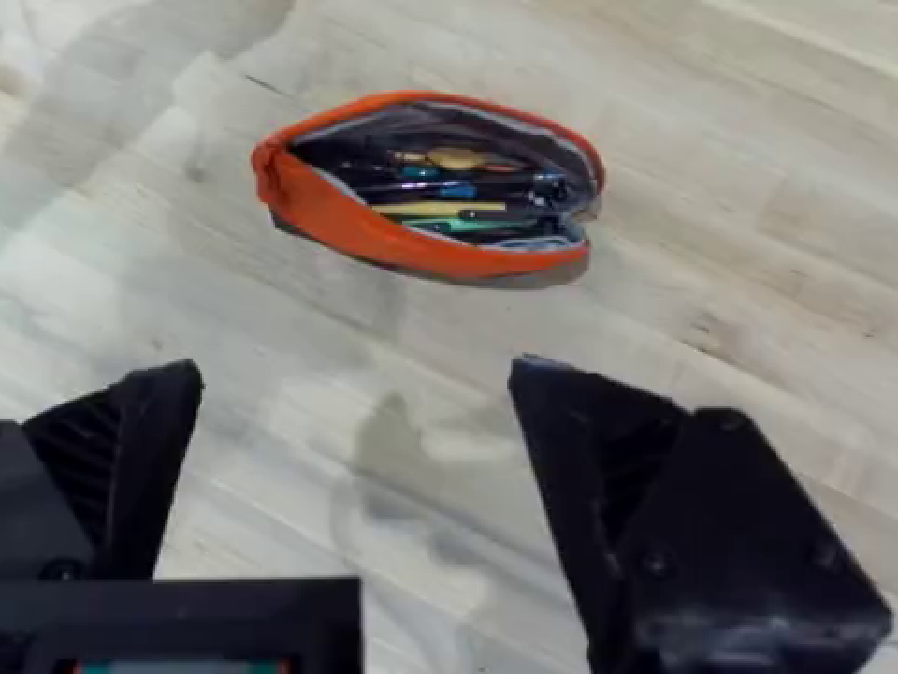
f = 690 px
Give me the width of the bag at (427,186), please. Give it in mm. ~115 mm.
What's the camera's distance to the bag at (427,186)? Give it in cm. ~45.5 cm.
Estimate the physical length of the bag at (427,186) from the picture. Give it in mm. ~239 mm.
